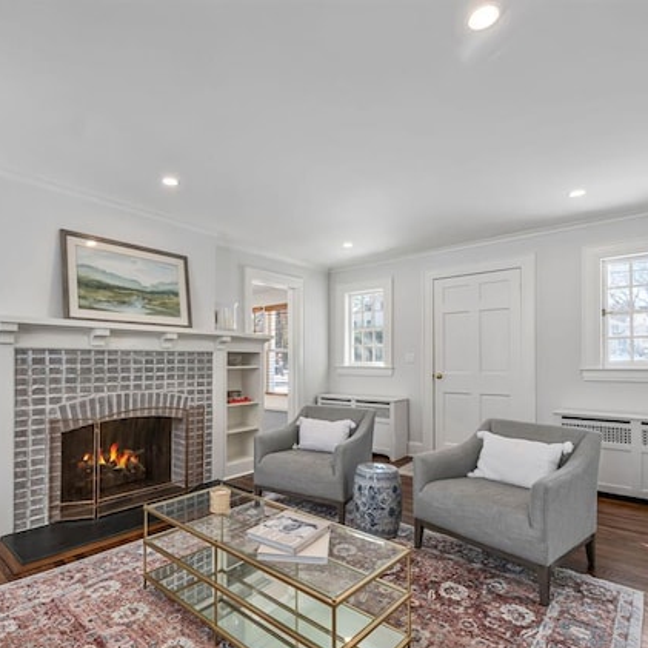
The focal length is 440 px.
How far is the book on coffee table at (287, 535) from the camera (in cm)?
197.3
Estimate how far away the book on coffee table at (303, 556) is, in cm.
182.7
